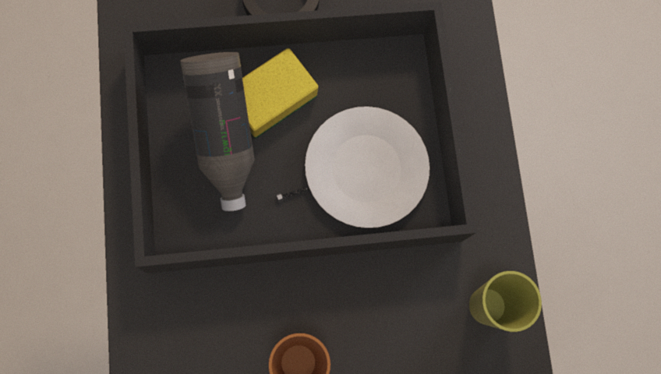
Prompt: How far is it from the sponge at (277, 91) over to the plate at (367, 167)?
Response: about 15.2 centimetres

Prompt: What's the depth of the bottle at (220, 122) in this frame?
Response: about 81.9 centimetres

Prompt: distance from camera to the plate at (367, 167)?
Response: about 91.7 centimetres

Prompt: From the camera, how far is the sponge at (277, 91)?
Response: about 89.7 centimetres

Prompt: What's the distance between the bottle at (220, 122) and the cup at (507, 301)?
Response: about 41.7 centimetres

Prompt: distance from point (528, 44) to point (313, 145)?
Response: about 113.5 centimetres

